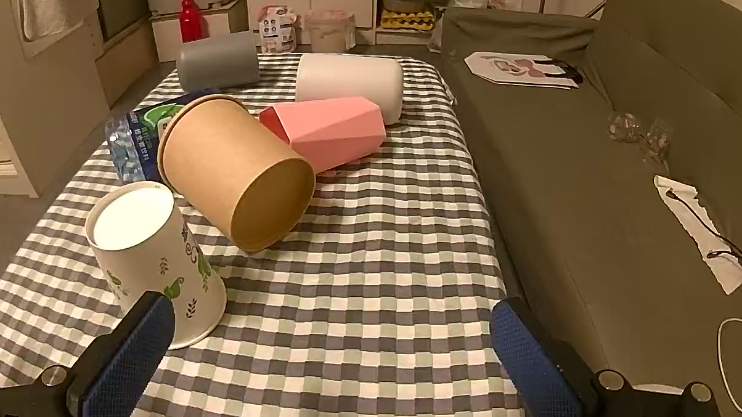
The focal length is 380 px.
> Which lies at the greater depth: the brown kraft paper cup at (219, 157) or the white cylindrical cup at (143, 246)? Answer in a sentence.
As for the brown kraft paper cup at (219, 157) and the white cylindrical cup at (143, 246), the farther away is the brown kraft paper cup.
> how long is the thing, the brown kraft paper cup at (219, 157)
(Unit: inches) Answer in a sentence.
In real life, the brown kraft paper cup at (219, 157) is about 4.6 inches long.
> how wide is the brown kraft paper cup at (219, 157), more than 4.1 inches? Return a boolean.
False
> Which one's further back, the pink box at (332, 132) or the grey cylindrical cup at (226, 60)? Answer in a sentence.
Between the pink box at (332, 132) and the grey cylindrical cup at (226, 60), the more distant from the lens is the grey cylindrical cup.
